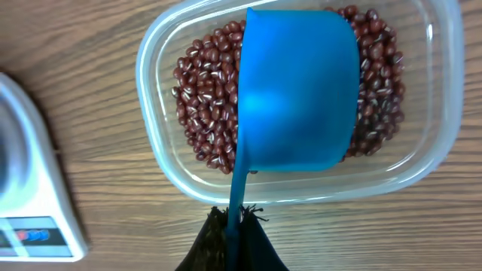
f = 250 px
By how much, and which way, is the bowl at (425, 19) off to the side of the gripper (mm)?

128 mm to the right

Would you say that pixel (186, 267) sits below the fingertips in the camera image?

yes

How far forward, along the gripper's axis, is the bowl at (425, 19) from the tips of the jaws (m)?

0.113 m

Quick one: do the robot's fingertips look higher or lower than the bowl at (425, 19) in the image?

lower

